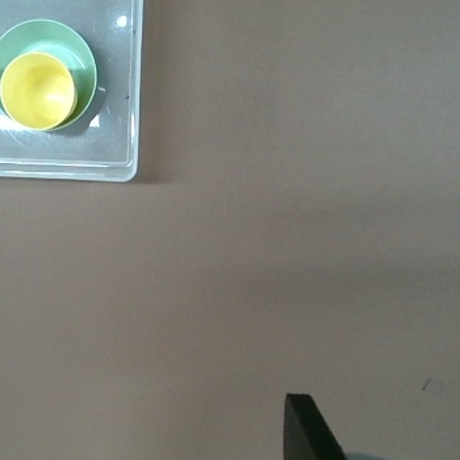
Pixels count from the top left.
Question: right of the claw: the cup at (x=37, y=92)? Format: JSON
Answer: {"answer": false}

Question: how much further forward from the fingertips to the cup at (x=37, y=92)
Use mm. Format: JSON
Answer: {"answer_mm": 393}

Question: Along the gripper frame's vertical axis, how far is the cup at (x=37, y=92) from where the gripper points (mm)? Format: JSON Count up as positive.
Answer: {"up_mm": 176}

